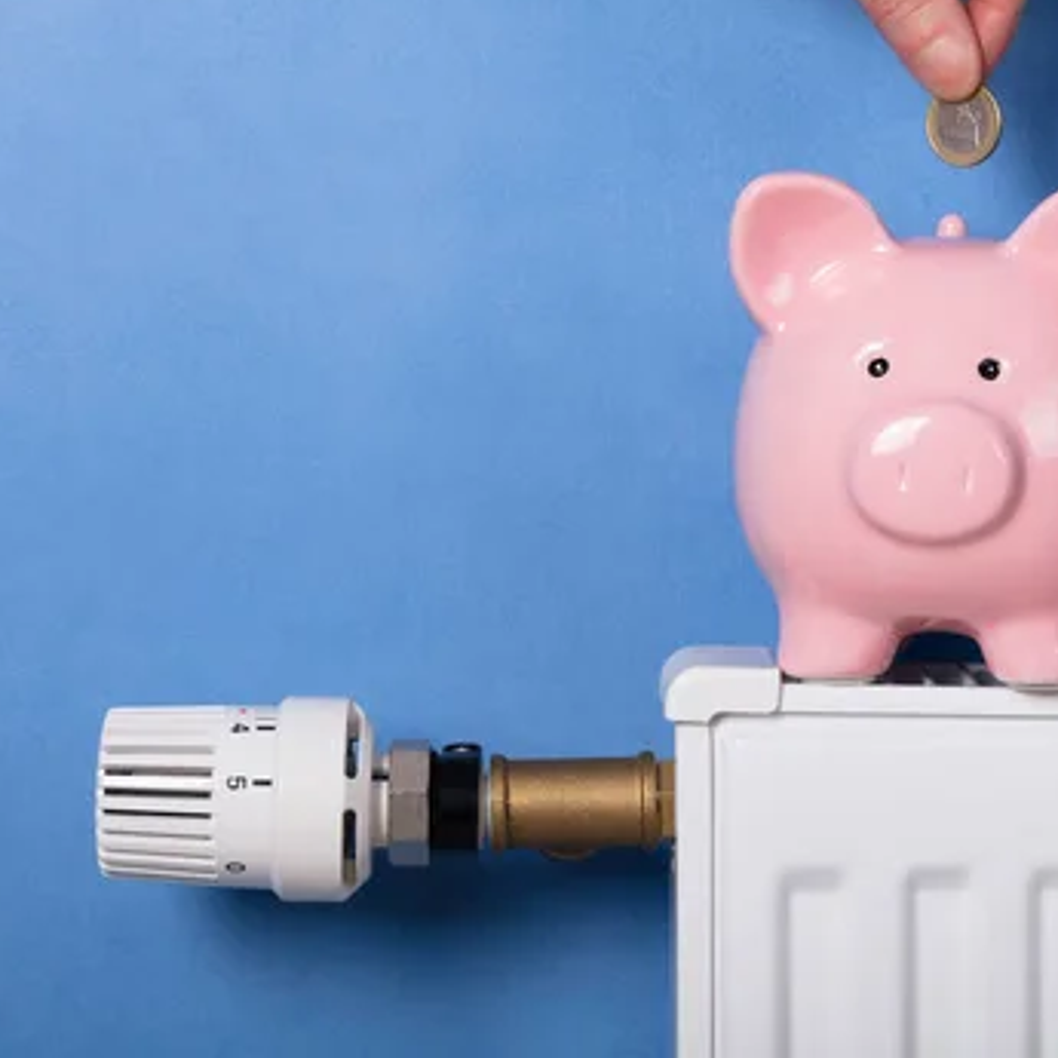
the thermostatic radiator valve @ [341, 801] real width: 57 millimeters.
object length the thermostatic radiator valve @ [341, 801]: 168 millimeters.
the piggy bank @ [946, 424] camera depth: 870 millimeters.
